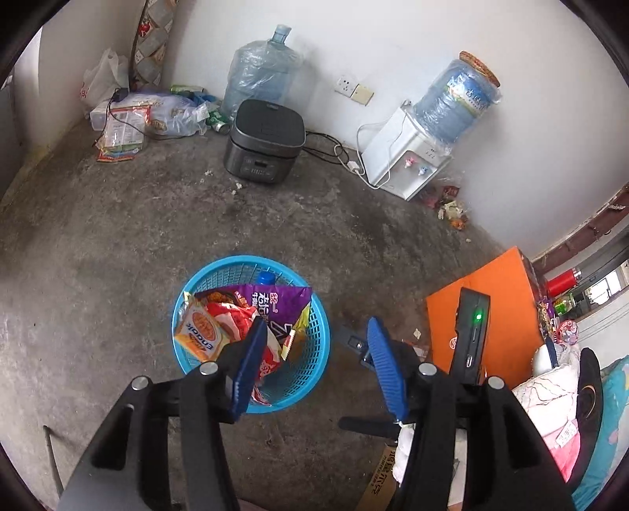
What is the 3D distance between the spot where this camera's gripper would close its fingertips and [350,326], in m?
0.551

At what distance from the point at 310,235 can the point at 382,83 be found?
2.547 feet

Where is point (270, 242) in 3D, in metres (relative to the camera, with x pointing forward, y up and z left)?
(0.664, 0.061, 0.120)

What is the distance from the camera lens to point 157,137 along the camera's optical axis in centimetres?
64.0

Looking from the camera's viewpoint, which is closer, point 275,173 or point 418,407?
point 418,407

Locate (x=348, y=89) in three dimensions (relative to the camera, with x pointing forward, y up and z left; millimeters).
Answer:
(857, 776, -151)

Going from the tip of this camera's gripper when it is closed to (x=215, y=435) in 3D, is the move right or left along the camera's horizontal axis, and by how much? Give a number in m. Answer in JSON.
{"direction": "left", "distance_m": 0.027}

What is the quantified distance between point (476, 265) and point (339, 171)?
98.5 cm

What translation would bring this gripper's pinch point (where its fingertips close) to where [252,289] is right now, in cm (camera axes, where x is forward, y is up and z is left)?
(24.4, -0.4, 9.6)

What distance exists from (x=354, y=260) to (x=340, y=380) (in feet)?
1.240

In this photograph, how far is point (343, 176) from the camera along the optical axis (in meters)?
0.971

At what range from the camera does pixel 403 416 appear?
66 mm

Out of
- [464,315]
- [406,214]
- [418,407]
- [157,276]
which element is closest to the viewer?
[418,407]

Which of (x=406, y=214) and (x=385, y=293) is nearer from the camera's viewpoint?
(x=385, y=293)

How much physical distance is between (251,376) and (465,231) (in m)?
1.649

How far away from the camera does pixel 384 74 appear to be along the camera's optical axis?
0.768 m

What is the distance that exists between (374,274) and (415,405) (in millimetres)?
741

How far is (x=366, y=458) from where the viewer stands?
481 mm

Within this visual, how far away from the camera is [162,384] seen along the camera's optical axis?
7.0 cm

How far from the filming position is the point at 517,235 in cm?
151.6

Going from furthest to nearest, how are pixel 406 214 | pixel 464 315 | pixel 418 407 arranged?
pixel 406 214
pixel 464 315
pixel 418 407

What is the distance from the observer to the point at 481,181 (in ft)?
3.849

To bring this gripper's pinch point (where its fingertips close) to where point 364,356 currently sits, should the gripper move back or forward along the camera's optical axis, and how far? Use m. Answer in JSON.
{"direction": "forward", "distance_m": 0.043}

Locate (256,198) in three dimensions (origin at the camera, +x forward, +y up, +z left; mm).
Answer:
(713, 204, 177)

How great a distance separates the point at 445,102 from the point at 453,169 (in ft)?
1.792

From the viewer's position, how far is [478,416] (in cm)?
5.8

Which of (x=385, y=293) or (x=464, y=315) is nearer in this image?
(x=464, y=315)
